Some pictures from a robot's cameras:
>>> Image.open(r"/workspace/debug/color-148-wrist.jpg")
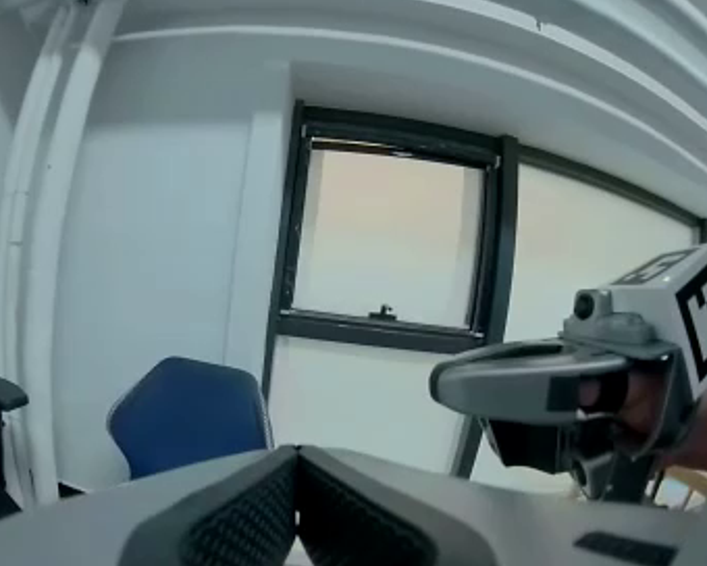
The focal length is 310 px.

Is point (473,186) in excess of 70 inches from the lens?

no

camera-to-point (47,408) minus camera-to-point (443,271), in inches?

Something like -21.8 inches.

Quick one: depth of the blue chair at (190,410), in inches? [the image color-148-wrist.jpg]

It's roughly 24.0 inches from the lens.

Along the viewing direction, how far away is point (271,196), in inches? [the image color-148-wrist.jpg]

About 31.7 inches.

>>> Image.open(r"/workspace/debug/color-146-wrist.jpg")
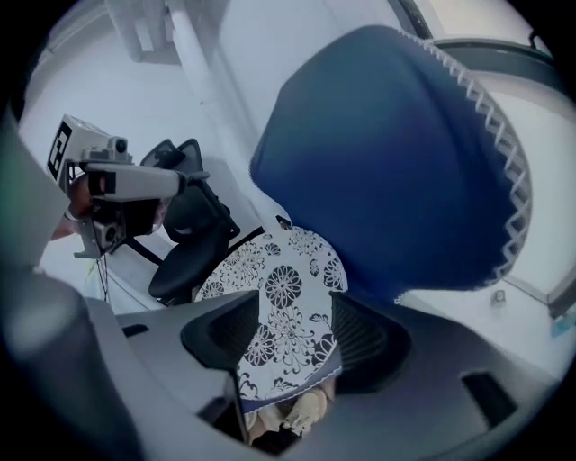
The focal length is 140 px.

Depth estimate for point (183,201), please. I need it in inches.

That's 25.8 inches.

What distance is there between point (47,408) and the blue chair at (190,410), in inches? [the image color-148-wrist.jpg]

Straight line: 19.1 inches.

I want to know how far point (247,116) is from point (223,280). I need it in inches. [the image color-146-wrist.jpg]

30.9 inches

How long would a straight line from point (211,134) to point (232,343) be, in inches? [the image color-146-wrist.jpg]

About 43.1 inches, straight-line.

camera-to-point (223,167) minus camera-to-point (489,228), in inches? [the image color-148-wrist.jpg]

Depth difference is -11.9 inches.

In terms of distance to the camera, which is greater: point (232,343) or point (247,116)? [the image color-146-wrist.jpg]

Point (247,116), I'd say.

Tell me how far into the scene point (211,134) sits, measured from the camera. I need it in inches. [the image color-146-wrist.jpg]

Roughly 28.7 inches.

